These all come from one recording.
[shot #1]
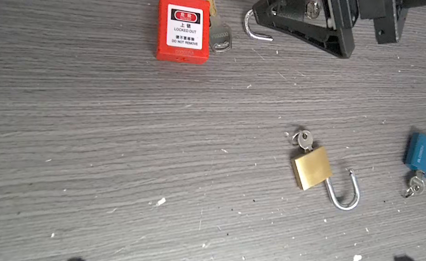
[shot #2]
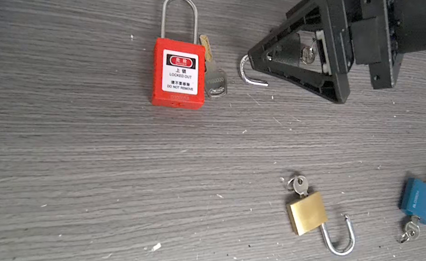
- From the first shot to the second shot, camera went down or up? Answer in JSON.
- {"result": "up"}
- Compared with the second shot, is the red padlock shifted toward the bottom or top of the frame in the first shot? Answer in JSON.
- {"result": "top"}
